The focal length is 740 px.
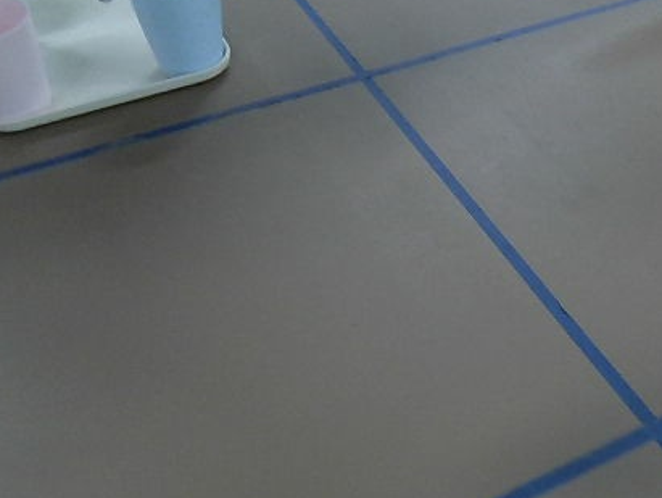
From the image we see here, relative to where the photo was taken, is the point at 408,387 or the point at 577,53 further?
the point at 577,53

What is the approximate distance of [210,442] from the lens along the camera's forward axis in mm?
423

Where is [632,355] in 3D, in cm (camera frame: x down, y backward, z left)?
(6.5, -43.9, -18.4)

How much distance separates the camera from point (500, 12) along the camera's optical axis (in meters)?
0.738

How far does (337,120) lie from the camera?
62.9cm

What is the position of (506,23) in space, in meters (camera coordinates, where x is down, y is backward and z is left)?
(-0.219, -0.723, -0.171)

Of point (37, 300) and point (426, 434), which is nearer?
point (426, 434)

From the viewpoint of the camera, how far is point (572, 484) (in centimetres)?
38.5

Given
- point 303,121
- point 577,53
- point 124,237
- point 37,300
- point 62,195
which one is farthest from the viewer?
point 577,53

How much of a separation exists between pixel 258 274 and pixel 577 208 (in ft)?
0.771

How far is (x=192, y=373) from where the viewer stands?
0.458 m

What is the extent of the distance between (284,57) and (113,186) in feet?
0.692

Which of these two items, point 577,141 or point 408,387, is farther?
point 577,141

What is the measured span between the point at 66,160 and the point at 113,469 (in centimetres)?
29.0

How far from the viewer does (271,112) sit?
644mm

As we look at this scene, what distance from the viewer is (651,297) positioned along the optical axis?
0.470m

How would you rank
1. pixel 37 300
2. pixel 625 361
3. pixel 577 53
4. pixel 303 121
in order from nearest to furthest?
pixel 625 361 < pixel 37 300 < pixel 303 121 < pixel 577 53

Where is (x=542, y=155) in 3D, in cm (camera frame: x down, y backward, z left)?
(-7.4, -57.8, -16.6)

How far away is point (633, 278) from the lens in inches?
19.00

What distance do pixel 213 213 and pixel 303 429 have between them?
0.199 m

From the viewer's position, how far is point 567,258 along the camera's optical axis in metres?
0.500

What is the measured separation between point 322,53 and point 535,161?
238mm

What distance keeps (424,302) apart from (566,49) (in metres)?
0.337
